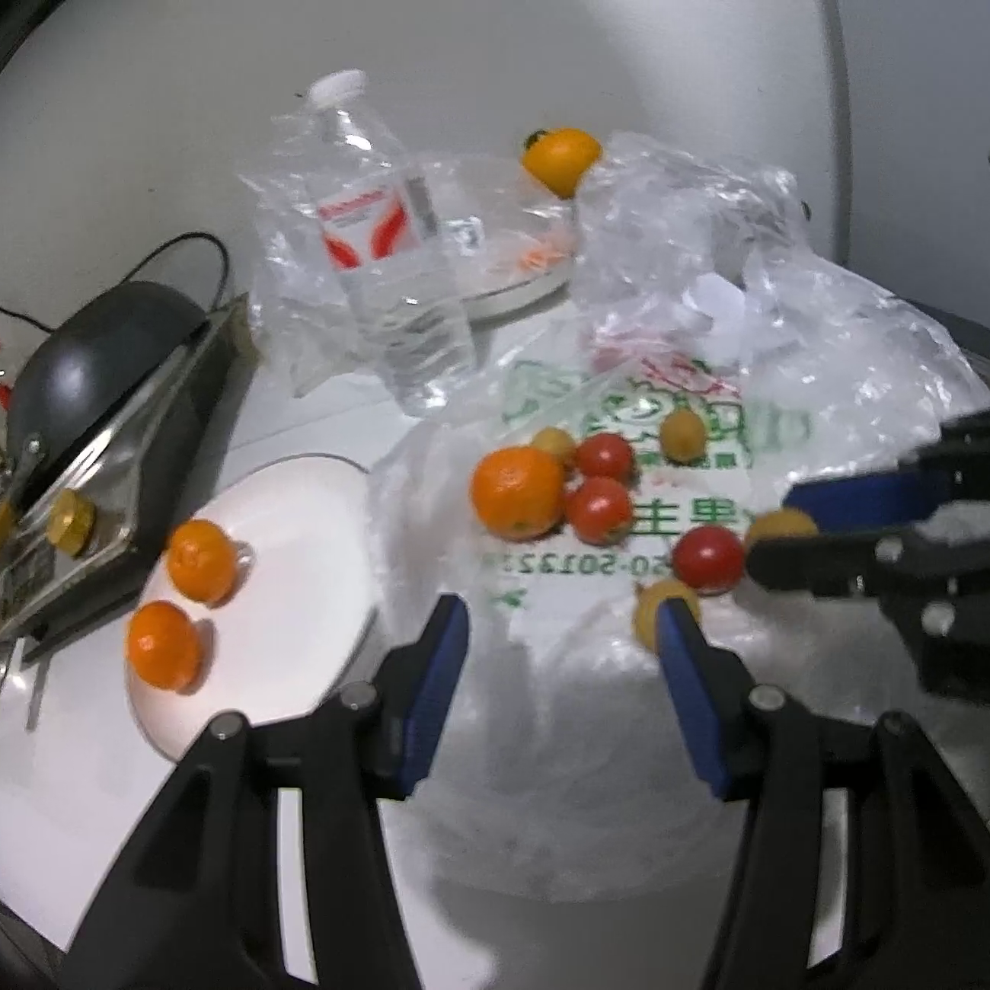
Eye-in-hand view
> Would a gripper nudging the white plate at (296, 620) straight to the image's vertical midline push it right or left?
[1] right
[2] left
[1]
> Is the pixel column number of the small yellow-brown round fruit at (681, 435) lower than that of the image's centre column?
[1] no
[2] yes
[1]
